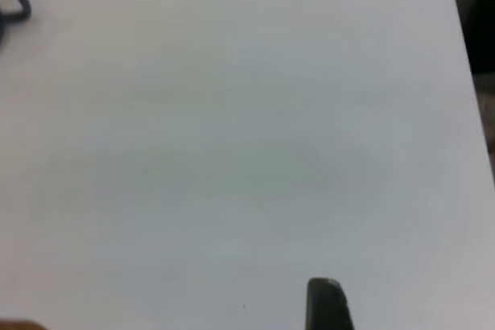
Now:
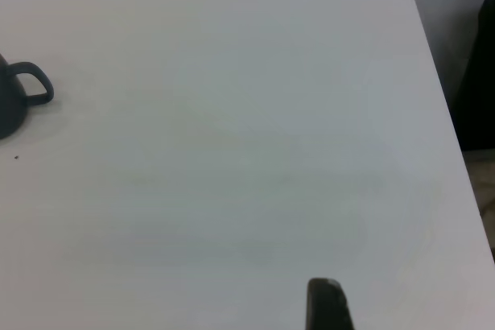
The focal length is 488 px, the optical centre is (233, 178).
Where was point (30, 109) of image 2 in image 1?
[6, 27]
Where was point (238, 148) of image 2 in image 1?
[235, 76]
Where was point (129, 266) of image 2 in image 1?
[119, 203]
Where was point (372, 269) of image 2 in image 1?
[372, 208]
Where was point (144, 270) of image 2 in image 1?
[135, 207]
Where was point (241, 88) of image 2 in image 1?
[240, 8]
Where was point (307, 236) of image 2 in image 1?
[306, 173]
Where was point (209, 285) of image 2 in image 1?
[203, 223]
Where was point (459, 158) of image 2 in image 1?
[472, 90]
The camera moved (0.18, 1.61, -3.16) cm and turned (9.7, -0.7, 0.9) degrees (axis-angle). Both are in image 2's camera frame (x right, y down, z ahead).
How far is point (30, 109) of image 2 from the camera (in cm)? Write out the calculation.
Same point in image 1: (6, 27)
Lens distortion: small
Without the rotation = (6, 27) rotated by (-9.7, 0.7, -0.9) degrees = (20, 118)
Parallax in x = 20 - 30 = -10 px
Pixels from centre = 20 - 233 = -213 px
Depth = (focal length × move right - pixels from centre × move ahead) / parallax = (488 × 0.18 - (-213) × (-3.16)) / (-10) = (87.84 - 673.08) / (-10) = -585.24 / (-10) = 58.5 cm
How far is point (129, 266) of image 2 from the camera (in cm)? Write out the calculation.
Same point in image 1: (119, 203)
Lens distortion: small
Without the rotation = (119, 203) rotated by (-9.7, 0.7, -0.9) degrees = (124, 289)
Parallax in y = 289 - 266 = 23 px
Pixels from centre = 289 - 178 = 111 px
Depth = (focal length × move down - pixels from centre × move ahead) / parallax = (488 × 1.61 - 111 × (-3.16)) / 23 = (785.68 - (-350.76)) / 23 = 1136.44 / 23 = 49.4 cm
